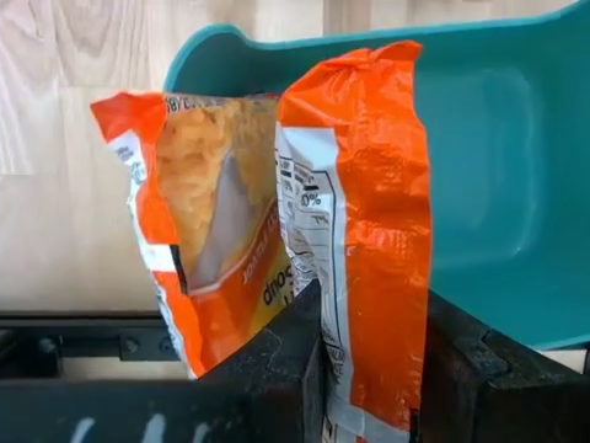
In this picture, how far from the camera is the spot at pixel [80, 289]?
A) 245mm
B) 126mm
=> A) 245mm
How far into the scene is the orange packet at [354, 222], counting from the camera?
A) 48mm
B) 98mm
C) 69mm
=> C) 69mm
I want to know how far the orange packet at [354, 222] is from the spot at pixel [80, 289].
A) 132mm
B) 226mm
=> B) 226mm
Could you tell me how far apart the spot at pixel [0, 288] and the spot at pixel [331, 356] really are?
A) 151mm
B) 244mm
=> B) 244mm
Can you tell me which is farther away, the spot at pixel [0, 288] or the spot at pixel [231, 53]?
A) the spot at pixel [0, 288]
B) the spot at pixel [231, 53]
=> A) the spot at pixel [0, 288]
Give me the direct distance from the spot at pixel [564, 341] to the spot at pixel [231, 53].
A) 910mm
B) 194mm
C) 89mm
D) 420mm
=> B) 194mm
For the log: distance between the spot at pixel [237, 92] and the spot at pixel [443, 384]?
A) 168mm
B) 119mm
=> A) 168mm
I'd like the distance from the camera to the spot at pixel [237, 92].
A) 91mm
B) 19mm
C) 42mm
D) 199mm
=> D) 199mm
